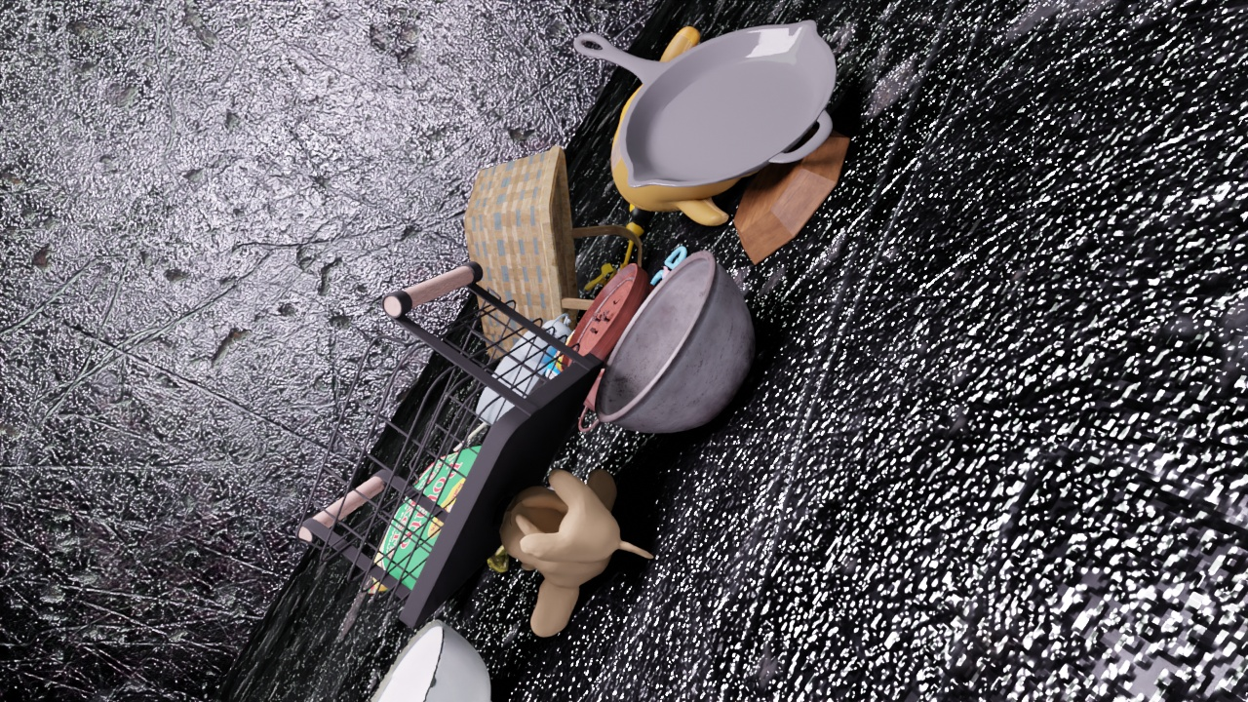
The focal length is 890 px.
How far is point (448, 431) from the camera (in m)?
0.629
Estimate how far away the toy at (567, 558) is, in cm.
63.7
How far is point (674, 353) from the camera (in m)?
0.623
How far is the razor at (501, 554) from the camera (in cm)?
87.2
